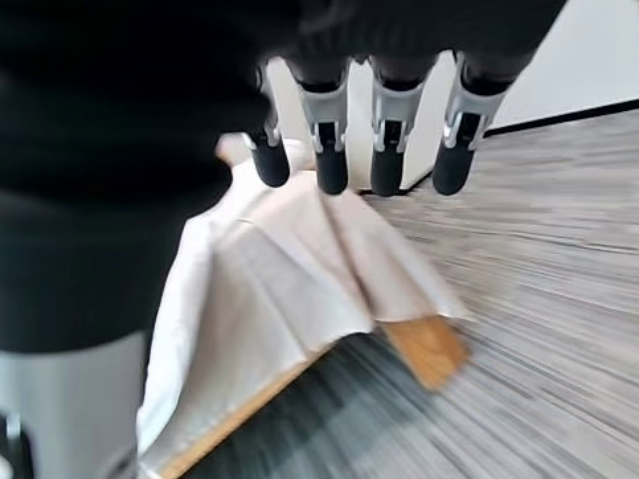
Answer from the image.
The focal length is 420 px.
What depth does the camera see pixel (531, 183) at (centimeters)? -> About 154.0 centimeters
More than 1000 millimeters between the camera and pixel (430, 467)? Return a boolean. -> False
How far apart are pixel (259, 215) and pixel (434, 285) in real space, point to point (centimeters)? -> About 41.5 centimeters
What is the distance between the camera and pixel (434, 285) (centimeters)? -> About 92.1 centimeters
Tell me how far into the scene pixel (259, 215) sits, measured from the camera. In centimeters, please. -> About 81.8 centimeters
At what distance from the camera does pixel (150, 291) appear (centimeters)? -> About 7.4 centimeters
